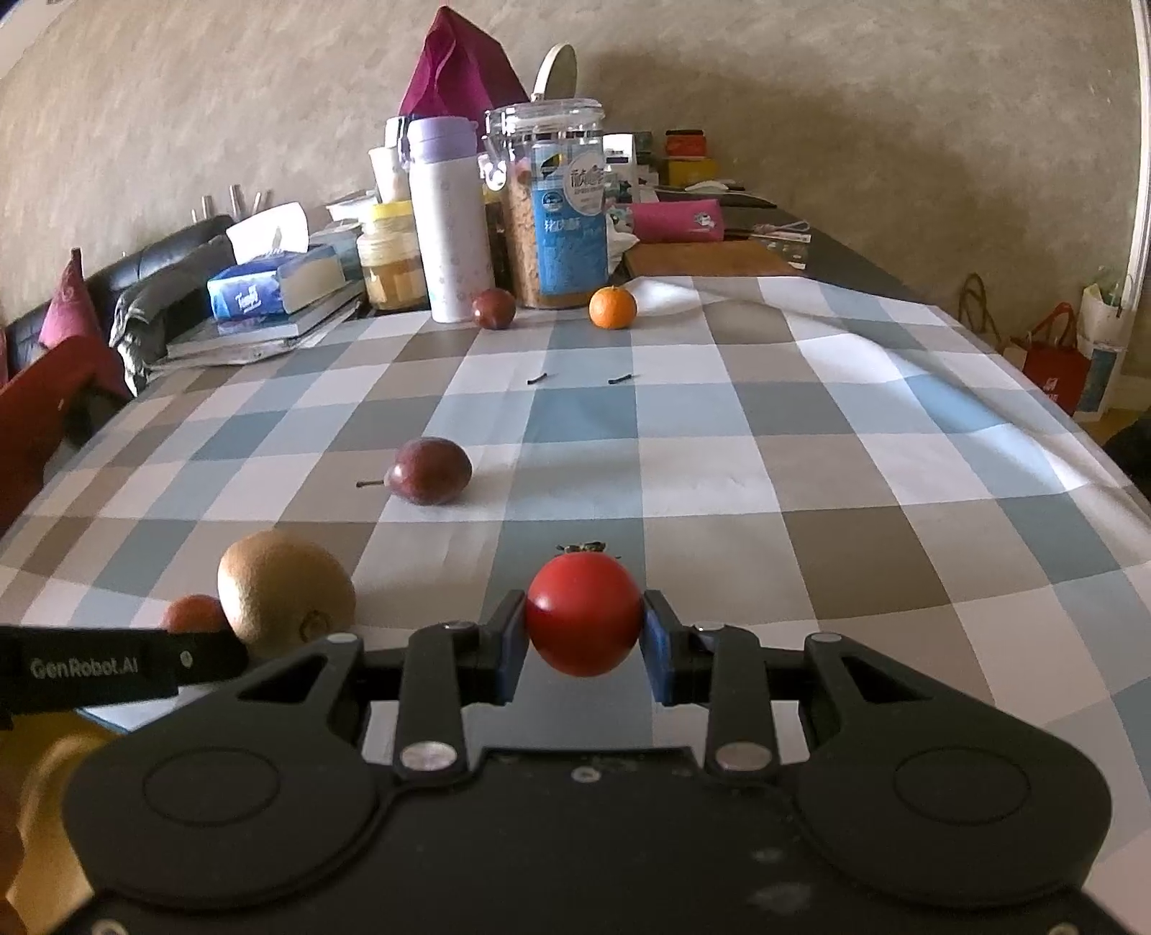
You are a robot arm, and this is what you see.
Query: Does the stemmed plum fail to be farther from the lens than the kiwi?
a. no
b. yes
Result: a.
Query: Does the kiwi come after or before the image centre in a right-to-left scan?
a. before
b. after
Result: b.
Query: Suppose the frame were flipped horizontally; would the red tomato near (584, 612) then be rightward of the kiwi?
a. no
b. yes
Result: a.
